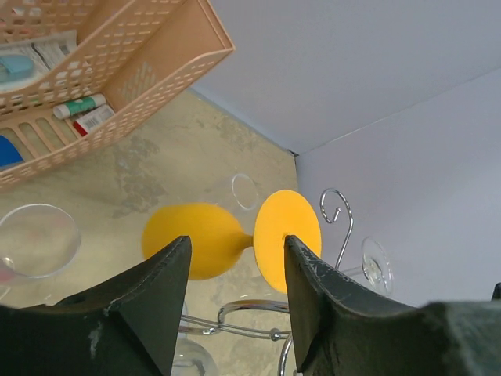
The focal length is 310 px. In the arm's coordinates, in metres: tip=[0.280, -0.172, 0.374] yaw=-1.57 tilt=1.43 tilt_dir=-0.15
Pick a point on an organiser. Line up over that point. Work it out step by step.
Organiser: at (143, 50)
Going straight down, the gripper lands at: (15, 315)
Error right in the image ≈ -0.001 m
Error up in the image ≈ 0.336 m
Image right, in the arm's axes = (cos(yaw), sin(yaw)) = (cos(-1.57), sin(-1.57)) = (0.001, -1.000)
Image up, in the arm's axes = (-sin(yaw), cos(yaw)) = (1.000, 0.001)
Move = error right × image right + error up × image up = -0.001 × (0.001, -1.000) + 0.336 × (1.000, 0.001) = (0.336, 0.001) m
Target = tip + move = (0.280, -0.172) + (0.336, 0.001) = (0.616, -0.171) m
Distance to move = √(0.336² + 0.001²) = 0.336 m
Lined up before the move (within 0.02 m)? 0.336 ≥ 0.02, so no
